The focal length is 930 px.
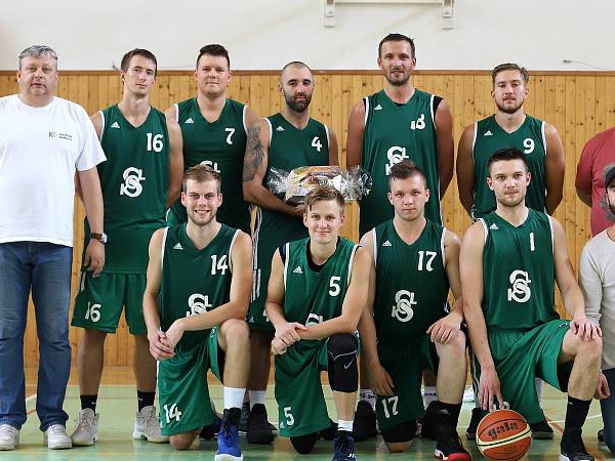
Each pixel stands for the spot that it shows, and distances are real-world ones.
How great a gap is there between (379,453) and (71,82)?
19.0 ft

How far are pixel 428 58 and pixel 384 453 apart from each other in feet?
17.3

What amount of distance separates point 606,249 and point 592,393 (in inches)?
26.9

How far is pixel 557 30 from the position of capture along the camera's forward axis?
8897mm

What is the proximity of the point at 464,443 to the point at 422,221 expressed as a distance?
116 cm

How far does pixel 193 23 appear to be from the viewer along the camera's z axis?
29.5 ft

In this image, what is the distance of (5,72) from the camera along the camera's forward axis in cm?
905

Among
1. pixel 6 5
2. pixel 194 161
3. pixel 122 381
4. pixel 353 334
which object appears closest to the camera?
pixel 353 334

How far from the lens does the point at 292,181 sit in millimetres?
4998

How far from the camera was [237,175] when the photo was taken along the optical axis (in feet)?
17.2

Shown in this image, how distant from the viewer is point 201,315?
4.43 metres

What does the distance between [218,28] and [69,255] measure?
15.8 ft

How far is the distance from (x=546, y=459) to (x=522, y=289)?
789mm

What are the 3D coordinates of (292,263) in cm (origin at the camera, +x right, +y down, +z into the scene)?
(-7, 16, 449)

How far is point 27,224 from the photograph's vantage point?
445 centimetres

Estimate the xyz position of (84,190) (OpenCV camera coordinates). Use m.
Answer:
(-1.13, -0.21, 4.74)

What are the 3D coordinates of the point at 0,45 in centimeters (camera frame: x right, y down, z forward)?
(-299, -180, 906)

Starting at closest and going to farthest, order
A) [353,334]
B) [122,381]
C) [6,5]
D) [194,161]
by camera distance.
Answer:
[353,334] < [194,161] < [122,381] < [6,5]

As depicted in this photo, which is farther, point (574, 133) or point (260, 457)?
point (574, 133)

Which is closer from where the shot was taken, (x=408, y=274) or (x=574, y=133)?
(x=408, y=274)

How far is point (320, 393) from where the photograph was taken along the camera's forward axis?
4.42m

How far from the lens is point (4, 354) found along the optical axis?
4.51 metres

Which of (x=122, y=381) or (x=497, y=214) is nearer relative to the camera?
(x=497, y=214)
